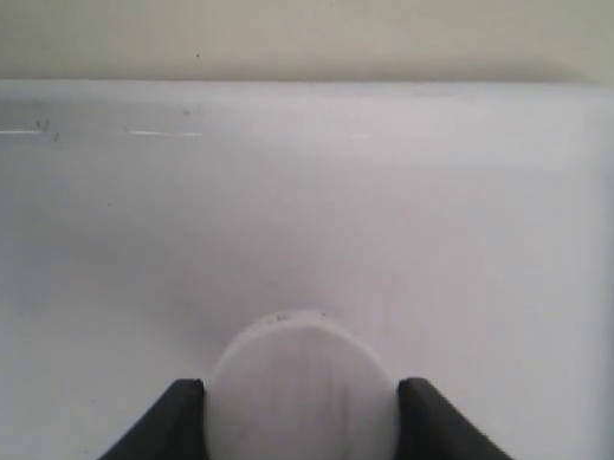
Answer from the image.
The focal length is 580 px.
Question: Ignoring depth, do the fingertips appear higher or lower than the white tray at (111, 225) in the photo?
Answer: lower

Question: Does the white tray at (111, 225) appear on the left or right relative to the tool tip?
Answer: left

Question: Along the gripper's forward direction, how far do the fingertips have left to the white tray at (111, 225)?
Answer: approx. 7.8 cm

